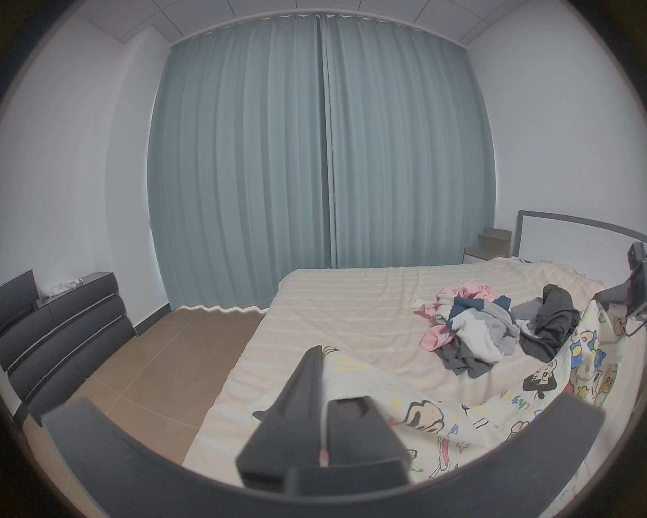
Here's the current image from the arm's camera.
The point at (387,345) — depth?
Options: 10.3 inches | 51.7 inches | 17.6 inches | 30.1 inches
17.6 inches
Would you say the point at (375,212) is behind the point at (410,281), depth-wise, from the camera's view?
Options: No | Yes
Yes
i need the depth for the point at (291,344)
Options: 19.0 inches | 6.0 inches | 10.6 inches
19.0 inches
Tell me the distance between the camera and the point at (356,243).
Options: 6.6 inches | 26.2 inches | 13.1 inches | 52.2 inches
52.2 inches
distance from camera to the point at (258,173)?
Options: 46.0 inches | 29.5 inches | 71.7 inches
46.0 inches
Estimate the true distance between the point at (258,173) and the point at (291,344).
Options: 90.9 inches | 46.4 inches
46.4 inches
